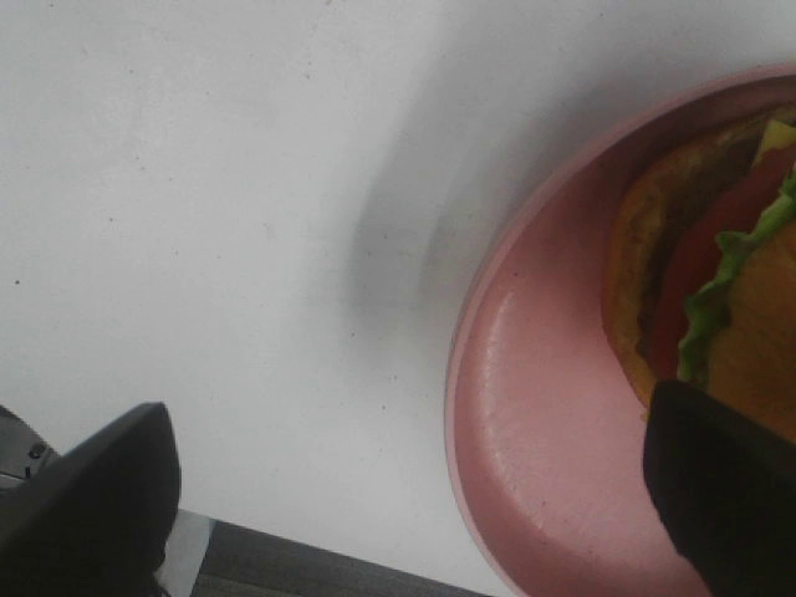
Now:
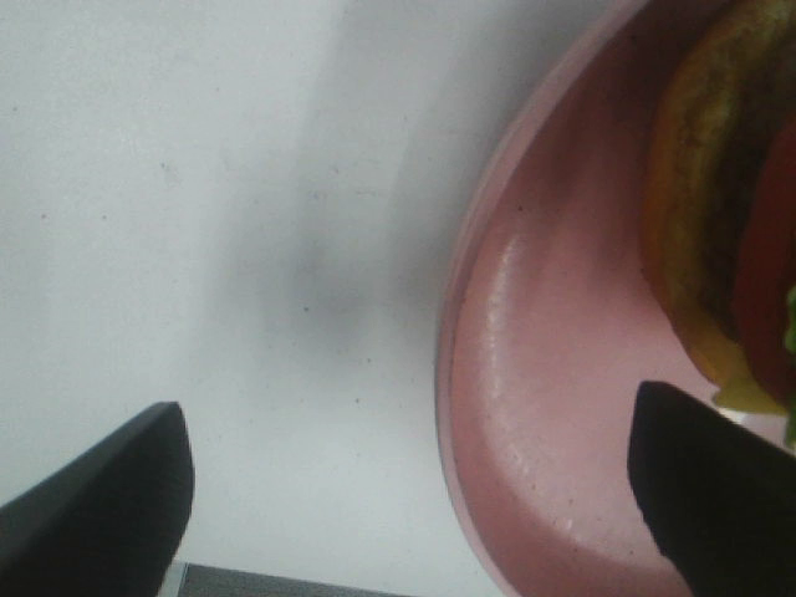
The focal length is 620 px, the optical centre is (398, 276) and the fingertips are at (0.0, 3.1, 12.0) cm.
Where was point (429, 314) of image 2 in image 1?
[443, 346]
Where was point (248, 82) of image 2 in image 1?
[330, 172]
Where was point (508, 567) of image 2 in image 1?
[488, 549]
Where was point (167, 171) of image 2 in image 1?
[267, 228]
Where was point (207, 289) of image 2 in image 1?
[284, 313]
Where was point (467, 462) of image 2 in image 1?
[464, 461]
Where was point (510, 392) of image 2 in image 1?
[500, 411]
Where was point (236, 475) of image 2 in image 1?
[286, 457]
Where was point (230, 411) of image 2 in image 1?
[289, 405]
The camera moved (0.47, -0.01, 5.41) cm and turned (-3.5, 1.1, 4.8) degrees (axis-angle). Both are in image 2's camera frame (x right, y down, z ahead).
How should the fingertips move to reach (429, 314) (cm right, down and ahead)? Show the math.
Same point in image 1: (443, 346)
Lens distortion: small
With the camera's turn undone = (443, 346) rotated by (3.5, -1.1, -4.8) degrees = (435, 304)
Parallax in y = 304 - 314 = -10 px
Pixels from centre = 304 - 276 = 28 px
Depth = (focal length * move down - pixels from centre * move ahead) / parallax = (620 * (-0.01) - 28 * 5.41) / (-10) = (-6.2 - 151.48) / (-10) = -157.68 / (-10) = 15.8 cm
Right of the camera = (x - centre x) * depth / focal length = (429 - 398) * 15.8 / 620 = 0.8 cm
Down from the camera = (y - centre y) * depth / focal length = (314 - 276) * 15.8 / 620 = 1.0 cm
From the fingertips = (right, down, depth) - fingertips = (0.8, 1.0, 15.8) - (0.0, 3.1, 12.0) = (0.8, -2.1, 3.8) cm
Would the fingertips close on that exact spot? no
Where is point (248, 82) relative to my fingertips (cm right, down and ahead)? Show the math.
Same point in image 1: (330, 172)
Lens distortion: small
With the camera's turn undone = (330, 172) rotated by (3.5, -1.1, -4.8) degrees = (307, 139)
Parallax in x = 307 - 248 = 59 px
Pixels from centre = 307 - 398 = -91 px
Depth = (focal length * move right - pixels from centre * move ahead) / parallax = (620 * 0.47 - (-91) * 5.41) / 59 = (291.4 - (-492.31)) / 59 = 783.71 / 59 = 13.3 cm
Right of the camera = (x - centre x) * depth / focal length = (248 - 398) * 13.3 / 620 = -3.2 cm
Down from the camera = (y - centre y) * depth / focal length = (82 - 276) * 13.3 / 620 = -4.2 cm
From the fingertips = (right, down, depth) - fingertips = (-3.2, -4.2, 13.3) - (0.0, 3.1, 12.0) = (-3.2, -7.3, 1.3) cm
Would the fingertips close on that exact spot? no
